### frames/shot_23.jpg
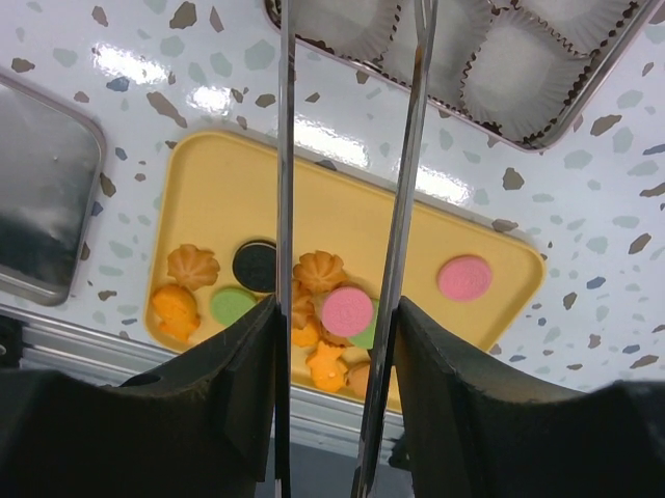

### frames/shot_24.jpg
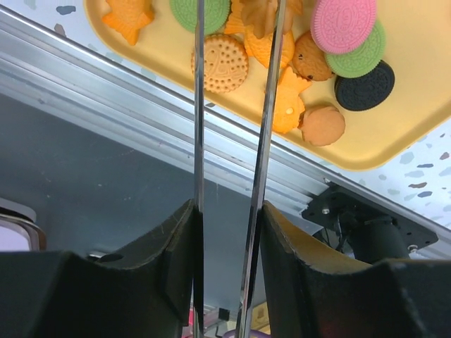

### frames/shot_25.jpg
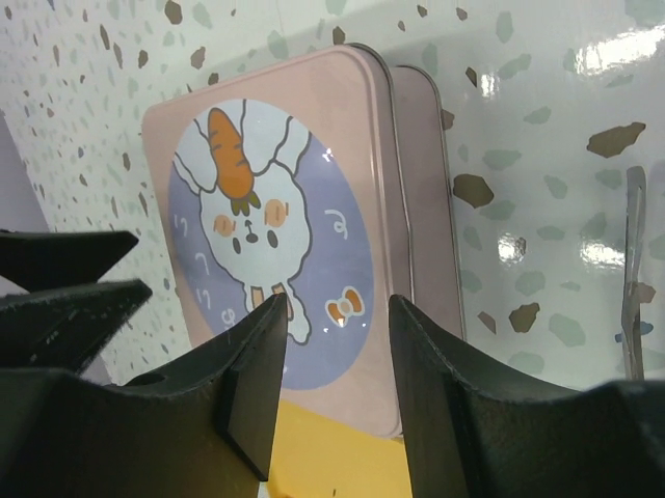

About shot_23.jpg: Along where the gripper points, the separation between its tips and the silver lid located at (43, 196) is 15.4 cm.
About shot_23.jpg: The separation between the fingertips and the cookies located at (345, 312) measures 19.6 cm.
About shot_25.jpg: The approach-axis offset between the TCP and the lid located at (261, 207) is 7.0 cm.
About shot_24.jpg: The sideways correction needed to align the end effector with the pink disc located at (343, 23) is 7.7 cm to the right.
